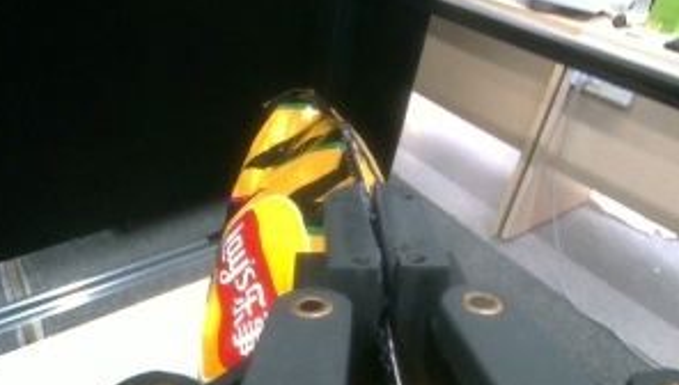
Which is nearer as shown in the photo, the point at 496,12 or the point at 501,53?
the point at 496,12

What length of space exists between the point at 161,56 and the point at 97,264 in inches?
24.05

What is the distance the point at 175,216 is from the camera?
1572 millimetres

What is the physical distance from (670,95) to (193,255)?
121.1 cm

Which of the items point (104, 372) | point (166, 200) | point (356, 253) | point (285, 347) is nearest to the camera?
point (285, 347)

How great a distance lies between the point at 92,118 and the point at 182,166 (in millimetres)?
278

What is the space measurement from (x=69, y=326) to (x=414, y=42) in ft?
3.591

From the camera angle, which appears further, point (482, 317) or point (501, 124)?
point (501, 124)

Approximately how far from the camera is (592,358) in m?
1.355

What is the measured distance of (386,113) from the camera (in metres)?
1.377

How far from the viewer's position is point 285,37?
1.333m

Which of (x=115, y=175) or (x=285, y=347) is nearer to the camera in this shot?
(x=285, y=347)

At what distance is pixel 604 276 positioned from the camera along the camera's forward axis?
64.78 inches

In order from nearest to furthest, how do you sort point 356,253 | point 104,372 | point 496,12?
point 356,253, point 104,372, point 496,12

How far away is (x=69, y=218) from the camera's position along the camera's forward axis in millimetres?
1267

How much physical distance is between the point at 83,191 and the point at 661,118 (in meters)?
1.468

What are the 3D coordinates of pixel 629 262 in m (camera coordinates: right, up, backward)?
(0.987, -0.238, -1.727)

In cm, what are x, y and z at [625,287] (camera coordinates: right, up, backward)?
(91.0, -30.4, -161.7)

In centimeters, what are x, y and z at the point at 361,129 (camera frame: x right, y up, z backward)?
(6.2, 18.2, -144.6)

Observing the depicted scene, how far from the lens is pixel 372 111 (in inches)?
55.11

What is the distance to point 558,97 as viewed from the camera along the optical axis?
1.447 metres

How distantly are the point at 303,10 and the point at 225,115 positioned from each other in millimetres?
351

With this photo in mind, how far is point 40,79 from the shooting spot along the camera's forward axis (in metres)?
1.036
